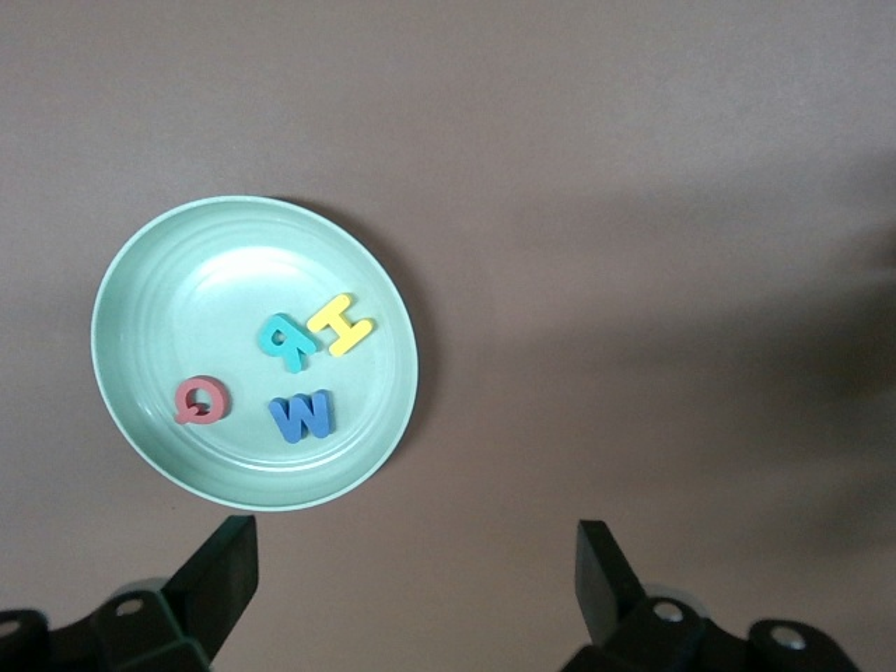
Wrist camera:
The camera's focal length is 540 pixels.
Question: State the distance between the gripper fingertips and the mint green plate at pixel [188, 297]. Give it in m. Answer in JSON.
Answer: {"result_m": 0.251}

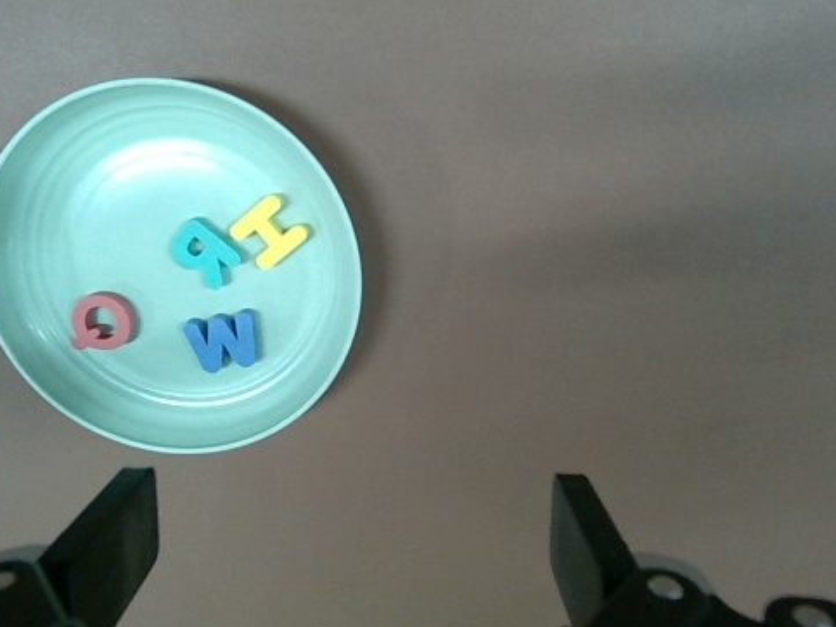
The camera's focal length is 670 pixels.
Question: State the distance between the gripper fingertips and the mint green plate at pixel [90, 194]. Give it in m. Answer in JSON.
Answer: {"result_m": 0.259}

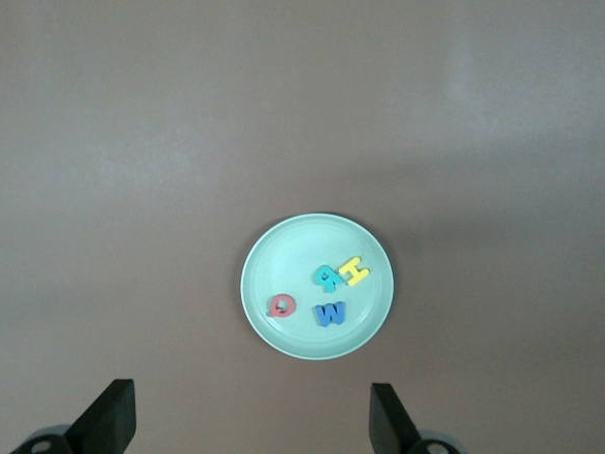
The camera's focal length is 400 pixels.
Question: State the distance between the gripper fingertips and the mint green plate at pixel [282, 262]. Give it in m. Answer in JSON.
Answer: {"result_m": 0.378}

